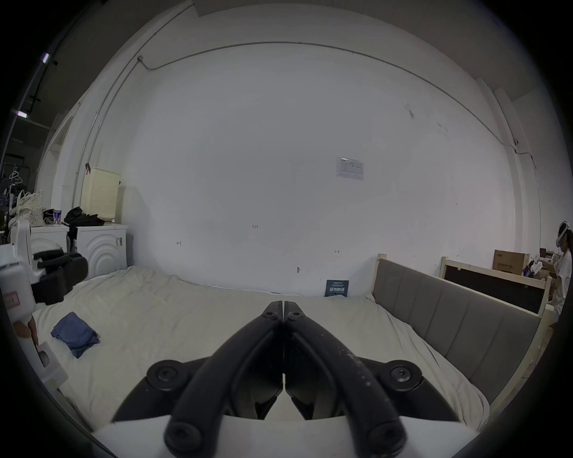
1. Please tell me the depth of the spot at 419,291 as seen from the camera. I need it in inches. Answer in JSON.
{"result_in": 24.2}
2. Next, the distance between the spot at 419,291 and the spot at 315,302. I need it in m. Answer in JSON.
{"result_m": 0.639}
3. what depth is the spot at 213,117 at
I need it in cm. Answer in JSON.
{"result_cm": 119.9}
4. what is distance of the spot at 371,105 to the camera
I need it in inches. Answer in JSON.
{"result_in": 46.6}
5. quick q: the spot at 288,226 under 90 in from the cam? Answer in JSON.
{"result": true}
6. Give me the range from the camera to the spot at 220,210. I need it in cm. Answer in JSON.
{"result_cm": 121.4}
